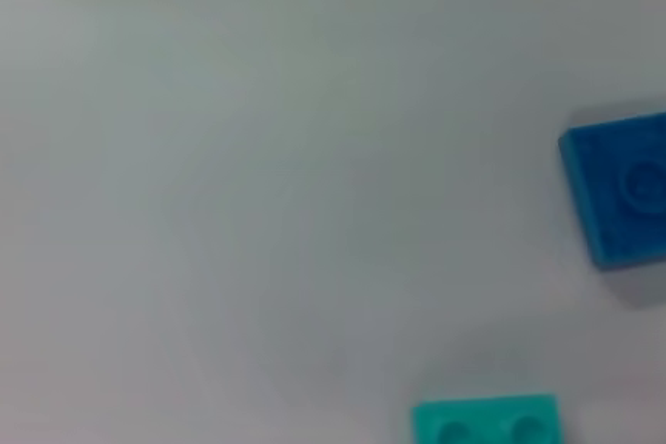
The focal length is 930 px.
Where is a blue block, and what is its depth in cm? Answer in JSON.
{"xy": [648, 187], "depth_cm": 22.3}
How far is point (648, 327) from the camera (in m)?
0.22
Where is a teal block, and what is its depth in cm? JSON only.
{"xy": [489, 430], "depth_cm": 20.6}
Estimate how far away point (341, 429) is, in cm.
21.5
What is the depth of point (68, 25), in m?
0.25
